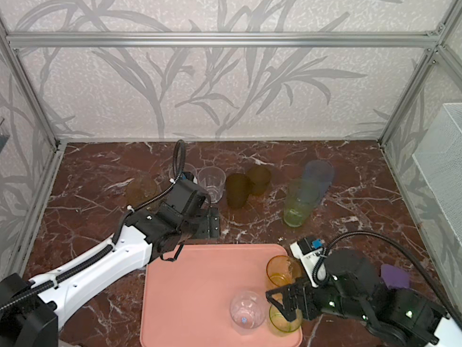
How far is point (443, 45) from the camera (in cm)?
96.8
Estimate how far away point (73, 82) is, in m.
1.099
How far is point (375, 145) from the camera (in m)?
1.245
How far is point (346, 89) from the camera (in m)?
1.138
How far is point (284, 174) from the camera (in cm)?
115.1
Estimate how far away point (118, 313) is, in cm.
86.1
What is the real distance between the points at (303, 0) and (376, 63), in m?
0.326
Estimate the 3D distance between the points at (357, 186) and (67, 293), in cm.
95.4
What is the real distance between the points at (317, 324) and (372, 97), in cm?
74.9
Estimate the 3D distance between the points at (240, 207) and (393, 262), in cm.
44.6
